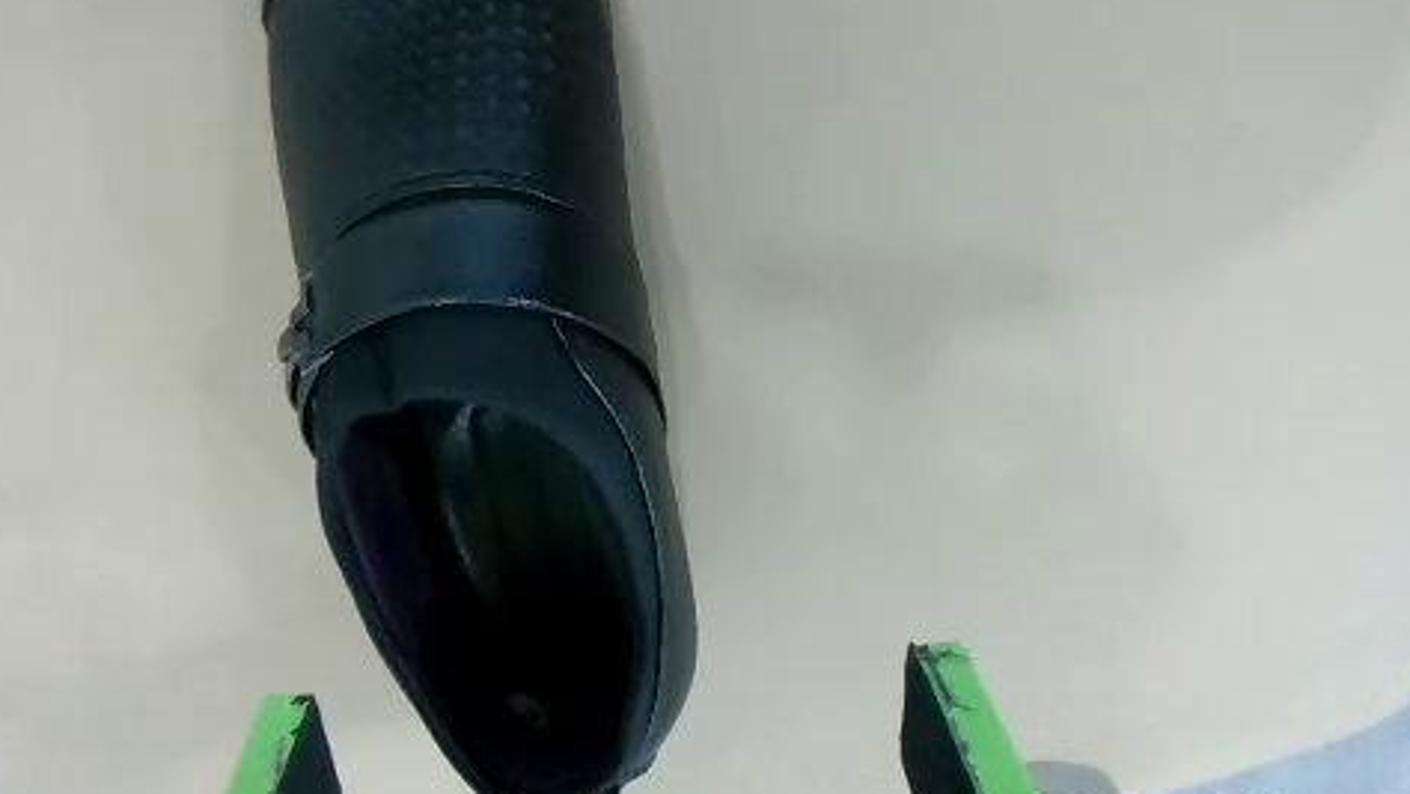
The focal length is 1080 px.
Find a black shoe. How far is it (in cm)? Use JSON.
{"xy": [474, 340], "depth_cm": 18.8}
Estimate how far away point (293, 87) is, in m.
0.231
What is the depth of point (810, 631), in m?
0.307
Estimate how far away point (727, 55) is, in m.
0.267
